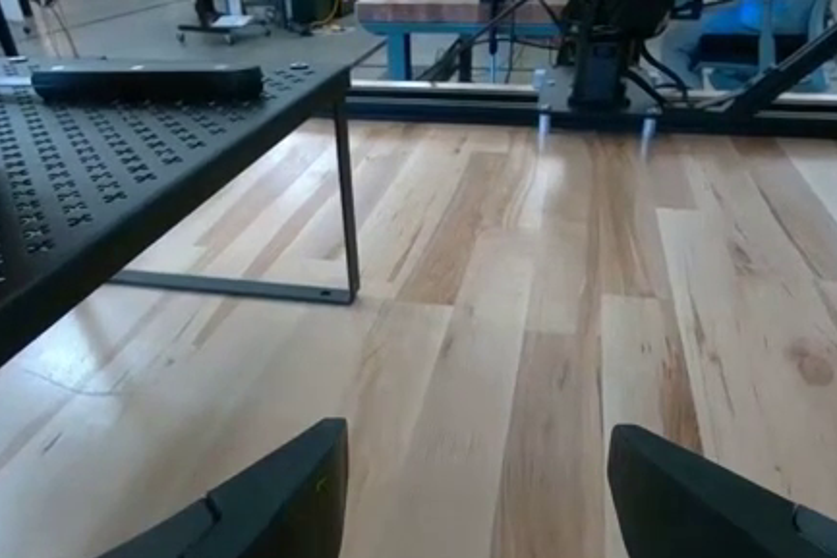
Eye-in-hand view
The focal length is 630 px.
Need to align with the thin leg at x=339, y=107: what's my horizontal and vertical correction?
A) left 6 cm, down 6 cm B) right 6 cm, down 6 cm C) right 6 cm, up 6 cm D) left 6 cm, up 6 cm
D
Find: distance between gripper tips and the black stand at x=142, y=279.
A) 60 cm B) 149 cm C) 38 cm D) 95 cm
C
Along the gripper's pointing direction, how far is the fingertip plane from the thin leg at x=339, y=107?
A) 26 cm B) 93 cm C) 49 cm
A
